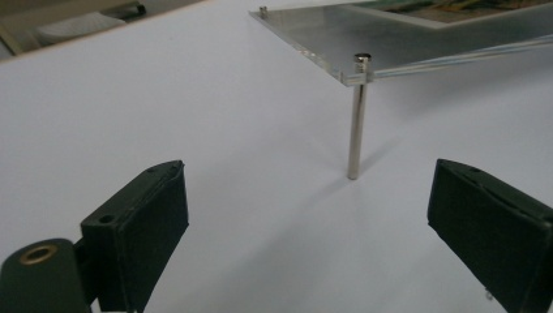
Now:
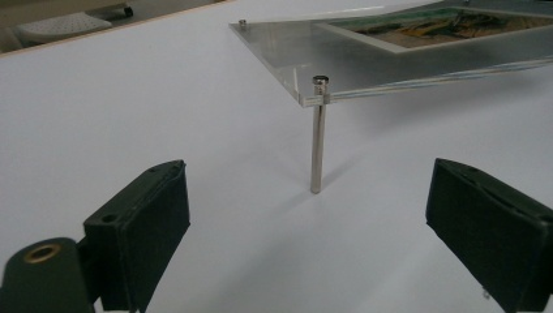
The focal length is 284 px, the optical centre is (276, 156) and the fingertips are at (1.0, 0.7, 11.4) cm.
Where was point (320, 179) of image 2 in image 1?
[358, 164]
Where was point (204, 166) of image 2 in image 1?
[228, 156]
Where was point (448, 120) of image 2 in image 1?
[489, 100]
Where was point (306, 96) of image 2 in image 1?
[348, 75]
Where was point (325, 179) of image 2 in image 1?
[363, 164]
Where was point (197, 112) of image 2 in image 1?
[220, 102]
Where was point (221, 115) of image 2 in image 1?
[246, 104]
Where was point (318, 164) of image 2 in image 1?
[357, 149]
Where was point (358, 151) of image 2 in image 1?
[396, 135]
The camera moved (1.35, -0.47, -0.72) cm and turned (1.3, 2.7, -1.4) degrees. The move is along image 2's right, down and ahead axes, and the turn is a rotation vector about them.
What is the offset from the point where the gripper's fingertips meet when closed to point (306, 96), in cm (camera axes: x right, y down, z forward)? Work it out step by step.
Same point in image 1: (348, 75)
Lens distortion: small
Without the rotation = (348, 75) rotated by (-1.3, -2.7, 1.4) degrees = (335, 84)
Disparity in x = 335 - 306 = 29 px
Pixels from centre = 335 - 276 = 59 px
Depth = (focal length * move right - pixels from centre * move ahead) / disparity = (284 * 1.35 - 59 * (-0.72)) / 29 = (383.4 - (-42.48)) / 29 = 425.88 / 29 = 14.7 cm
Right of the camera = (x - centre x) * depth / focal length = (306 - 276) * 14.7 / 284 = 1.6 cm
Down from the camera = (y - centre y) * depth / focal length = (96 - 156) * 14.7 / 284 = -3.1 cm
Offset = (right, down, depth) - fingertips = (1.6, -3.1, 14.7) - (1.0, 0.7, 11.4) = (0.6, -3.8, 3.3) cm
Between the fingers? no
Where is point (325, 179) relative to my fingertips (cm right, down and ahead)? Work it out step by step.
Same point in image 1: (363, 164)
Lens distortion: small
Without the rotation = (363, 164) rotated by (-1.3, -2.7, 1.4) degrees = (348, 172)
Disparity in x = 348 - 325 = 23 px
Pixels from centre = 348 - 276 = 72 px
Depth = (focal length * move right - pixels from centre * move ahead) / disparity = (284 * 1.35 - 72 * (-0.72)) / 23 = (383.4 - (-51.84)) / 23 = 435.24 / 23 = 18.9 cm
Right of the camera = (x - centre x) * depth / focal length = (325 - 276) * 18.9 / 284 = 3.3 cm
Down from the camera = (y - centre y) * depth / focal length = (179 - 156) * 18.9 / 284 = 1.5 cm
Offset = (right, down, depth) - fingertips = (3.3, 1.5, 18.9) - (1.0, 0.7, 11.4) = (2.3, 0.8, 7.5) cm
Between the fingers? no
